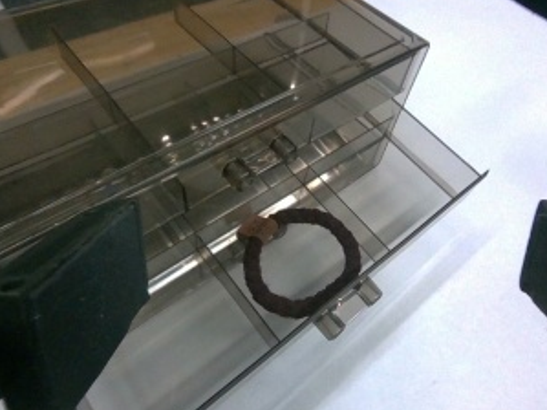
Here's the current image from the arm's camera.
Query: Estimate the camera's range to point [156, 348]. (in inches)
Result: about 8.3 inches
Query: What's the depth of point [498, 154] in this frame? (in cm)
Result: about 31.3 centimeters
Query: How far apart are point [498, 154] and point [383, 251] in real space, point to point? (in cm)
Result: about 14.6 centimeters
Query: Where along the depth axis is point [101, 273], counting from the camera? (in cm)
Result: about 7.3 centimeters
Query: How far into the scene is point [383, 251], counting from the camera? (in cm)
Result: about 25.4 centimeters
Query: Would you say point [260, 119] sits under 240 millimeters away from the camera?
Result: yes
